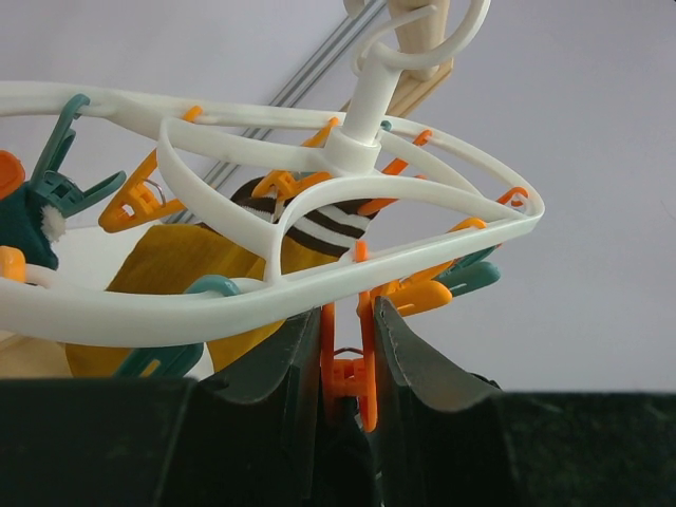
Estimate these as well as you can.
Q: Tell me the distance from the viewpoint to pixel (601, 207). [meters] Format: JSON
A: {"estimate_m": 0.707}
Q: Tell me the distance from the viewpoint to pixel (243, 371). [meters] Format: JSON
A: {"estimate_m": 0.083}
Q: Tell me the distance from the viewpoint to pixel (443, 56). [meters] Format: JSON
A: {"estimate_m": 0.148}
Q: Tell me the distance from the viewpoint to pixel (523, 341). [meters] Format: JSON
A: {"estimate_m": 0.769}
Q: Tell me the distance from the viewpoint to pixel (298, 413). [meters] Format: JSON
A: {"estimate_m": 0.091}
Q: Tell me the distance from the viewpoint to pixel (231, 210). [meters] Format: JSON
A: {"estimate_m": 0.126}
